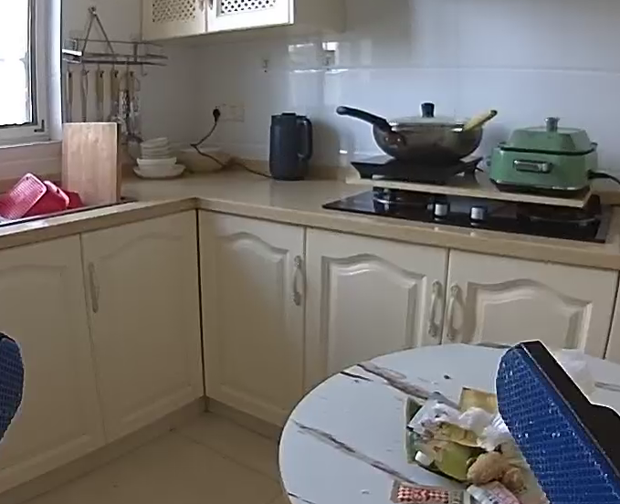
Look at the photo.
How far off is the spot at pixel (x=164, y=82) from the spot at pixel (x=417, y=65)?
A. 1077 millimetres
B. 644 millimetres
A.
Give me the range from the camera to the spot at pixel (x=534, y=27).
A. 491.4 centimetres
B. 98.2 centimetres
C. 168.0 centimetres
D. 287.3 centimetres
C.
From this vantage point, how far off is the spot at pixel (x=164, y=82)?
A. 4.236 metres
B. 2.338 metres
B.
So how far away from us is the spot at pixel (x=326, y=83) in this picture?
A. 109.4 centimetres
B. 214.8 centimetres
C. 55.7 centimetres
B.
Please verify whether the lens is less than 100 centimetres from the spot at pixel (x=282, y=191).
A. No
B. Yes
A.
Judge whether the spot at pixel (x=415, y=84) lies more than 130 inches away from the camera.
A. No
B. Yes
A.
